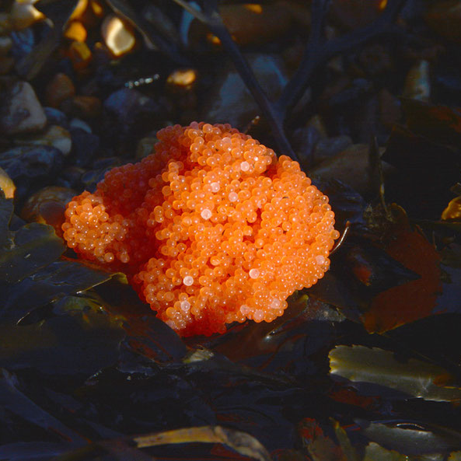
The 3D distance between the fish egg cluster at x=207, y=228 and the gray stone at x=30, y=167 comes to 3 inches.
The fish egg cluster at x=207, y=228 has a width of 3 inches.
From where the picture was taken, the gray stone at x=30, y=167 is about 9 inches away.
